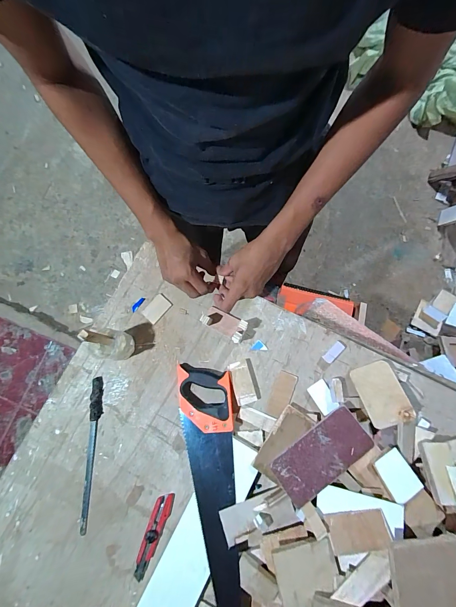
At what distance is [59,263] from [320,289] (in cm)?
130.2

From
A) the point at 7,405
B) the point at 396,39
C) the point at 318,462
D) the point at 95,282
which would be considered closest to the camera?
the point at 396,39

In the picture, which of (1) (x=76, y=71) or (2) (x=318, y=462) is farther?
(2) (x=318, y=462)

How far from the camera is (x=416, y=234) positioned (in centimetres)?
143.5

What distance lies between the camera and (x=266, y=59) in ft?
0.804

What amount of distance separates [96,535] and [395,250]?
1557 mm

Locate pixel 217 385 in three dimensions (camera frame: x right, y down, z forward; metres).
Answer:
(-0.023, 0.182, 0.645)

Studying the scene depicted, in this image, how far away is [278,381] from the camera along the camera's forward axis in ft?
2.132

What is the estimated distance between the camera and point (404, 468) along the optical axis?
1.814ft

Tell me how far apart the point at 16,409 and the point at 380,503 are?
53.44 inches

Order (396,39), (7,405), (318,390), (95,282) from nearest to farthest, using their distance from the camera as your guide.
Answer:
(396,39) → (318,390) → (7,405) → (95,282)

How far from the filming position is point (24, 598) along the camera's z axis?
58.7 cm

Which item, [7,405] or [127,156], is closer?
[127,156]

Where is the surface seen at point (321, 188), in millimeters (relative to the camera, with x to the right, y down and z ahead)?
(135, -166, 420)

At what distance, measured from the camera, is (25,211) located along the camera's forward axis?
1534mm

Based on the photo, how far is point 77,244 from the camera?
1.485 meters

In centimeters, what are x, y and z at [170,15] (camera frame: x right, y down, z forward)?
(-4.1, -20.5, 20.8)

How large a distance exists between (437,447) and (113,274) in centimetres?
138.8

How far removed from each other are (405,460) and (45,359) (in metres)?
1.326

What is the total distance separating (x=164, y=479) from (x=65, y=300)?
111.5cm

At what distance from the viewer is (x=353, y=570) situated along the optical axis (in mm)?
519

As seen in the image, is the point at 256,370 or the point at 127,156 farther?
the point at 256,370

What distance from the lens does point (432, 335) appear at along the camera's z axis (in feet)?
4.390
